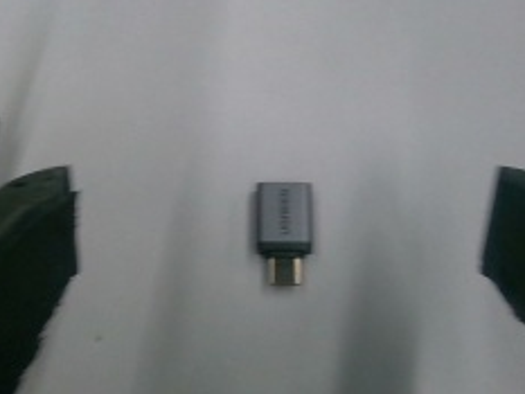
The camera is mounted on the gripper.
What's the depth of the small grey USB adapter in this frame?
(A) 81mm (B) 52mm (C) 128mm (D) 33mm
C
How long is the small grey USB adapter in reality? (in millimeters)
26mm.
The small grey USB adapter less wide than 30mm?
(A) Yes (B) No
A
